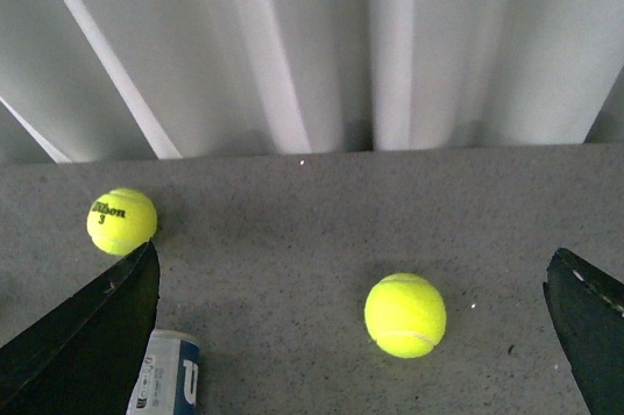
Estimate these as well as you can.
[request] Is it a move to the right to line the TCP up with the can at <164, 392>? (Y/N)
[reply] N.
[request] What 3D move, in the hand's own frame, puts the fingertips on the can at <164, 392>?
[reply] 117 millimetres to the left, 265 millimetres down, 138 millimetres forward.
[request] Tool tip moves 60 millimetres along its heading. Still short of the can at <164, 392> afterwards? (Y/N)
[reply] Y.
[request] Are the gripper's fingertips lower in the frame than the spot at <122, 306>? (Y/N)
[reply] N.
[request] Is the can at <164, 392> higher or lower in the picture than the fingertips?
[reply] Lower.
